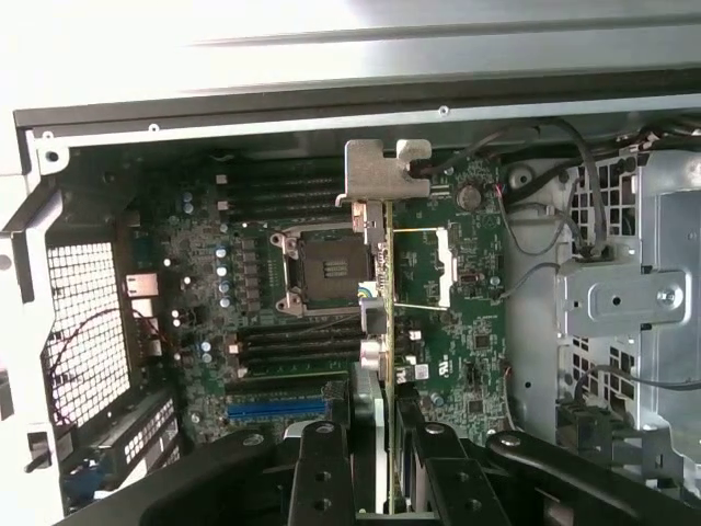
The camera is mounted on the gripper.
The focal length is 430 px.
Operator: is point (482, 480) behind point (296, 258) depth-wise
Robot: no
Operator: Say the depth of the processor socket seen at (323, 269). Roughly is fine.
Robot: Close to 358 mm.
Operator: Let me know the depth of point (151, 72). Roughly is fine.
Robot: Close to 357 mm.
